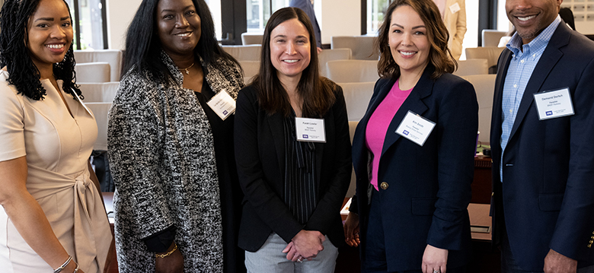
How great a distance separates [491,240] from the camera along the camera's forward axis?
1.92 metres

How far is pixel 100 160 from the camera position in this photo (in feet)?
11.0

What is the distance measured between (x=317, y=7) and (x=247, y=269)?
869 cm

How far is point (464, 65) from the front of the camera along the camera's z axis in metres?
5.01

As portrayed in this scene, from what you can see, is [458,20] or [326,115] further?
[458,20]

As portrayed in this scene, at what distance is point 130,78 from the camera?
6.15 ft

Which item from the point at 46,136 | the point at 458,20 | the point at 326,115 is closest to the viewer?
the point at 46,136

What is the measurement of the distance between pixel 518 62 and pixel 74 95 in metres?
1.36

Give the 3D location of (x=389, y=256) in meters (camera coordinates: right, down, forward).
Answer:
(0.28, 0.36, 1.72)

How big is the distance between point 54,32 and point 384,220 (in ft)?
3.57

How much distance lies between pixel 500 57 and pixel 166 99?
1115 millimetres

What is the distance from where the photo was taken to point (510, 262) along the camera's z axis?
5.74ft

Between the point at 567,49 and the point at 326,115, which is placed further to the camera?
the point at 326,115

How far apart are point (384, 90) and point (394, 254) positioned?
51 centimetres

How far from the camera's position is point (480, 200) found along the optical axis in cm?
338

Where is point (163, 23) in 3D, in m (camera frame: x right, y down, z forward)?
(-0.44, -0.37, 1.90)

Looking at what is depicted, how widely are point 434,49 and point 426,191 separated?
421 mm

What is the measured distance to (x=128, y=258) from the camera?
1.93 meters

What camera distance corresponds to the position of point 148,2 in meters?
1.90

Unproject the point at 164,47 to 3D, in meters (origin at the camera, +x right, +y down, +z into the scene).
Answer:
(-0.45, -0.30, 1.96)

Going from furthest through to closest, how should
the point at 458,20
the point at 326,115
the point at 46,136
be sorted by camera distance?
the point at 458,20
the point at 326,115
the point at 46,136

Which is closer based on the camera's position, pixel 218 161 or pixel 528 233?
pixel 528 233

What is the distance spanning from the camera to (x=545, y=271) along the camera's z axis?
5.23 feet
